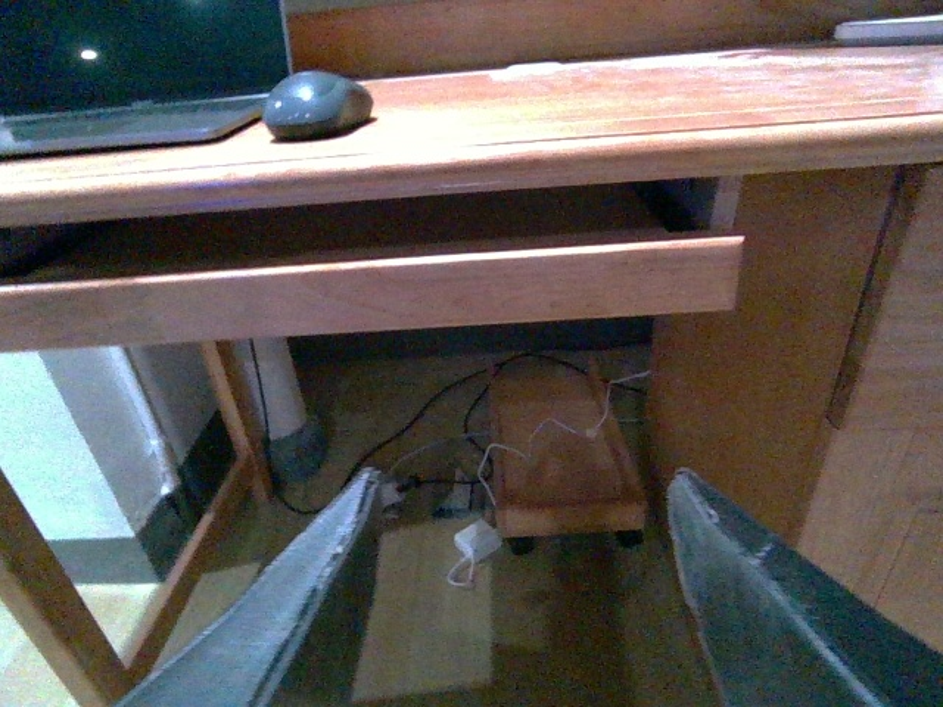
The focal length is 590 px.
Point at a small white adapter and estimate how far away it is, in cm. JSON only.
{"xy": [476, 541], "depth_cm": 101.5}
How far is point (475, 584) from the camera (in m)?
0.967
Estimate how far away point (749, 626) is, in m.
0.076
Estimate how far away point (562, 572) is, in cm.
96.9
